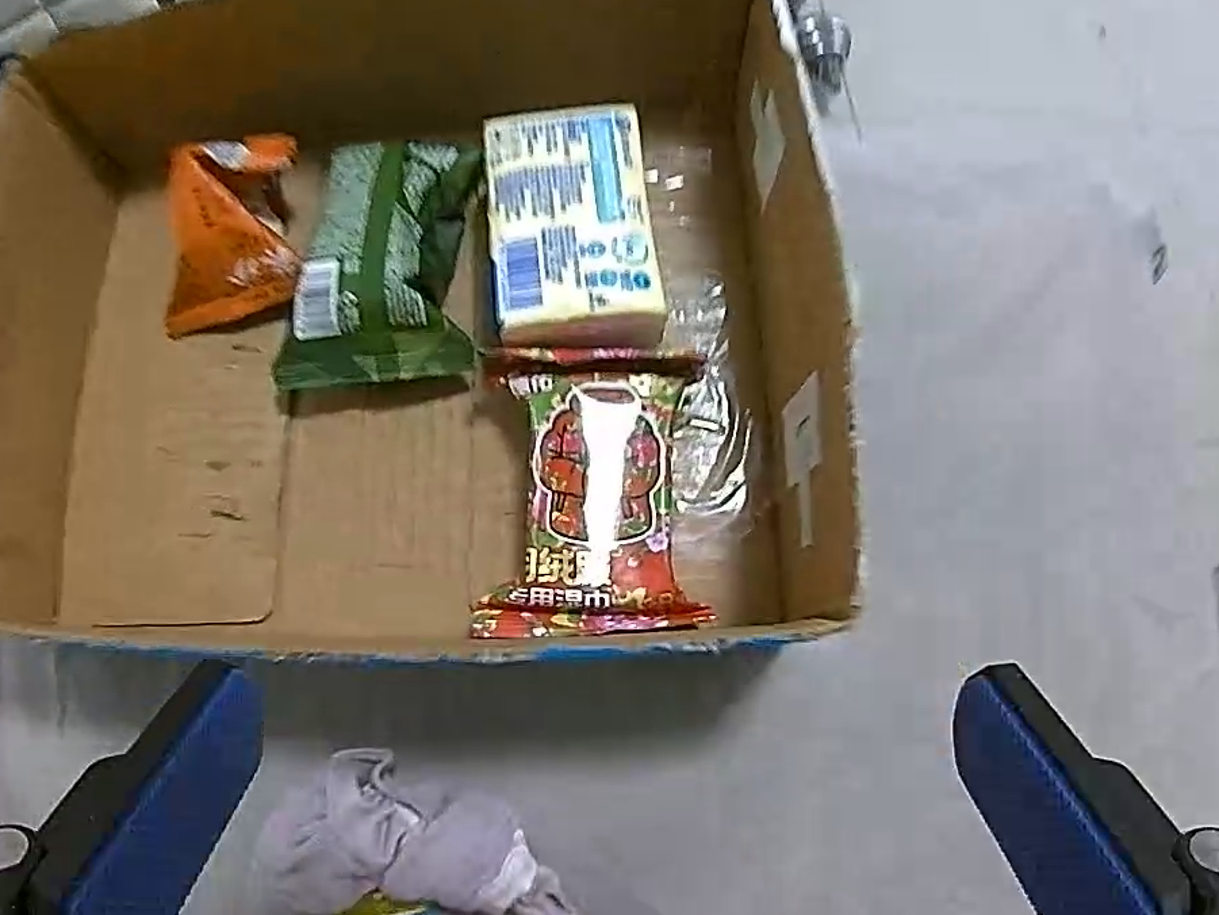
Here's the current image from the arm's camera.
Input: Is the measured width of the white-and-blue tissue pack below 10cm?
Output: Yes
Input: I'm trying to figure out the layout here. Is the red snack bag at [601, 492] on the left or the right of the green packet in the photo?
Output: right
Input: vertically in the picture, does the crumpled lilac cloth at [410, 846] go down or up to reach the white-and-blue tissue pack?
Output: up
